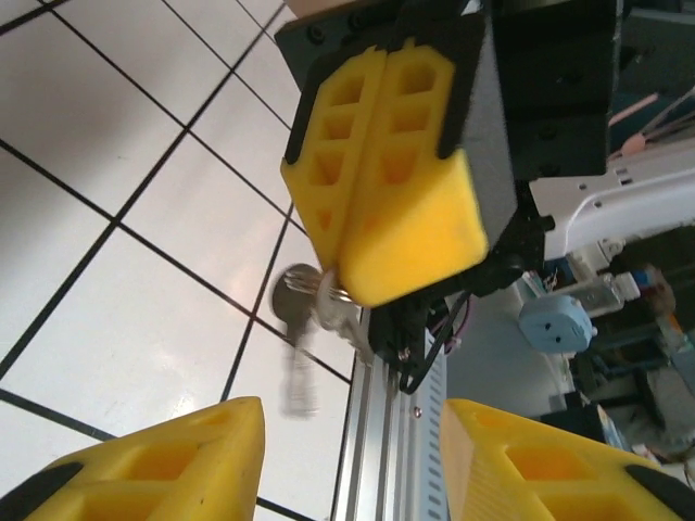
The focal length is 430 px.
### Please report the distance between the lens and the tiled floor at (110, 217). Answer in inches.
9.2 inches.

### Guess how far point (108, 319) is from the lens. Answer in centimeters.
21.2 centimeters.

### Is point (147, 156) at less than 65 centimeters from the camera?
Yes.

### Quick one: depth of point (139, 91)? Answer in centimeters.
28.3 centimeters.

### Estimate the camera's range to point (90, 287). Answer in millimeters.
212 millimeters.

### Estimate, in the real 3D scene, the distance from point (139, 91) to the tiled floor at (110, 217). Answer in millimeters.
103 millimeters.

